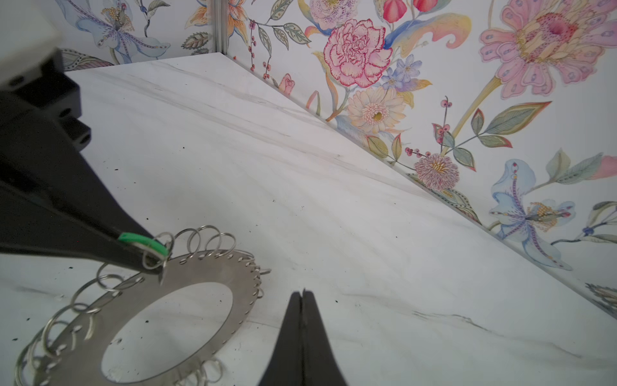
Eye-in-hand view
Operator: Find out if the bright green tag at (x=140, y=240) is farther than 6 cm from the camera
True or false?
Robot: true
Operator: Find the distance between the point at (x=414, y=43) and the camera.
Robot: Close to 41.6 cm.
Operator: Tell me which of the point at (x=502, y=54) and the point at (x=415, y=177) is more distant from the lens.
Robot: It's the point at (x=415, y=177).
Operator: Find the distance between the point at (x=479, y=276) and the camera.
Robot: It's roughly 36.6 cm from the lens.
